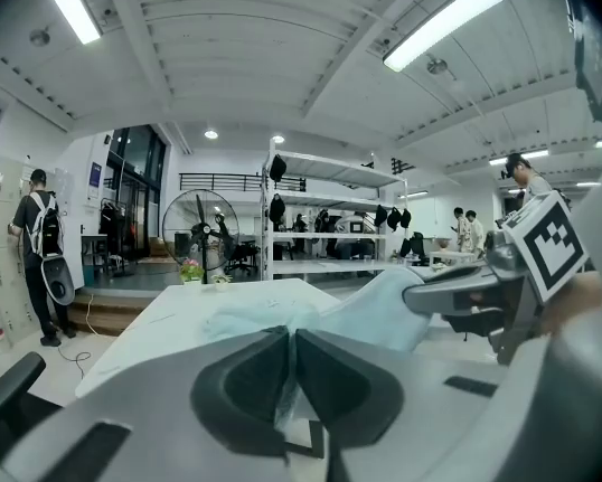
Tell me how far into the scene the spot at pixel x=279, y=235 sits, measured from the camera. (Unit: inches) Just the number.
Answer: 63.8
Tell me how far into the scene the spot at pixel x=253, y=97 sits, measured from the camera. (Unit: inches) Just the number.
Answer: 72.7
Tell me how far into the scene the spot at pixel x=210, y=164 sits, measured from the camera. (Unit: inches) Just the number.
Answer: 252.8
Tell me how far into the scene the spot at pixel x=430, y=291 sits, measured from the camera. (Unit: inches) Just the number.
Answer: 5.7
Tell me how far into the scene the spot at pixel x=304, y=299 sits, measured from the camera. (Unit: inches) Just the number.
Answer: 25.3
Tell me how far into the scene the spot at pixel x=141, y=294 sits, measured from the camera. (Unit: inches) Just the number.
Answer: 63.0
